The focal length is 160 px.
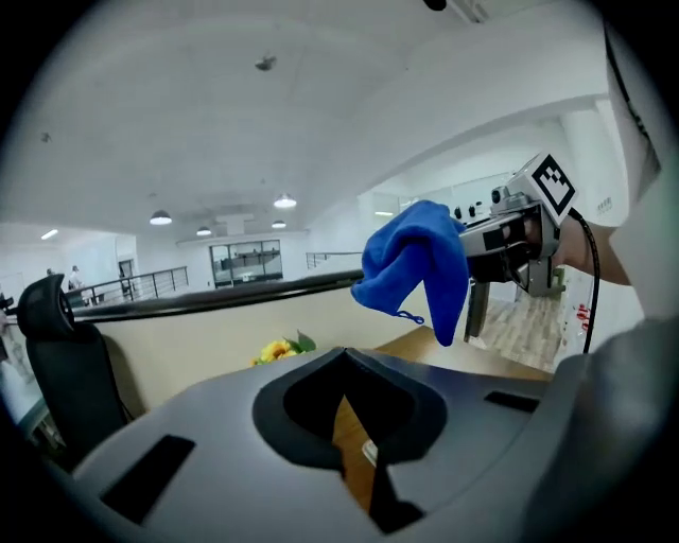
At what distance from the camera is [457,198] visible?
2.908 metres

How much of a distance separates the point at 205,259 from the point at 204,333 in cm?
672.7

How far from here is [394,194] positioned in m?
3.887

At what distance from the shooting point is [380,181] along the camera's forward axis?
8.144ft

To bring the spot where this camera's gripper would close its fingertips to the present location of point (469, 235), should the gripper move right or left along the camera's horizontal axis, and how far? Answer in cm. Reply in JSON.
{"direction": "right", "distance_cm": 12.5}

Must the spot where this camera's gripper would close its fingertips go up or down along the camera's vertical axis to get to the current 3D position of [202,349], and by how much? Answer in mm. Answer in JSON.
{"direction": "down", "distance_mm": 167}

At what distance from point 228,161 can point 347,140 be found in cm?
259.1

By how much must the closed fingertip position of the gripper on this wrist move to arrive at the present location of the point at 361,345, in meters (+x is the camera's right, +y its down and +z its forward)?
(0.061, 0.224, 0.446)

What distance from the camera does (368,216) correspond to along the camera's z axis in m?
3.317

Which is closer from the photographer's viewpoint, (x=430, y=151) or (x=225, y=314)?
(x=225, y=314)

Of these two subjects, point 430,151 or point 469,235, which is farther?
point 430,151

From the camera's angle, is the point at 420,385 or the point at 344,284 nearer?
the point at 420,385

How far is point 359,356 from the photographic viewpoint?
0.310 feet

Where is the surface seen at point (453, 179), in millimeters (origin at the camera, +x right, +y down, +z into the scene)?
(2444, -1994, 2839)

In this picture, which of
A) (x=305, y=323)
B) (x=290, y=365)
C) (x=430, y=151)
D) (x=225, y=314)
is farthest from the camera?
(x=430, y=151)

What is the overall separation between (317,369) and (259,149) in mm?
3969

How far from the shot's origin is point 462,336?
2.903 feet

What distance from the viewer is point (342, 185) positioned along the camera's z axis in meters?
3.203

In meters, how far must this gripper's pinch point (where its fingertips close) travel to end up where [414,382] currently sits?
0.059

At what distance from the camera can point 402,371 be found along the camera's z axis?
0.065 m

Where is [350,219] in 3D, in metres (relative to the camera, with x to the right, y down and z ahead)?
(0.190, -1.207, 3.674)

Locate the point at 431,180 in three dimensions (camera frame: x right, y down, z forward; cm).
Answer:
(213.2, -215.2, 327.6)

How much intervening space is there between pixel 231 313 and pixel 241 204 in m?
5.554

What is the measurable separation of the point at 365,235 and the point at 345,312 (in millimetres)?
2977

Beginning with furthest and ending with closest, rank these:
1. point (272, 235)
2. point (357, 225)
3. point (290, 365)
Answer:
point (272, 235)
point (357, 225)
point (290, 365)

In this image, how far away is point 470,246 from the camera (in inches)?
5.63

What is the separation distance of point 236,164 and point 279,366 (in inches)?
173.18
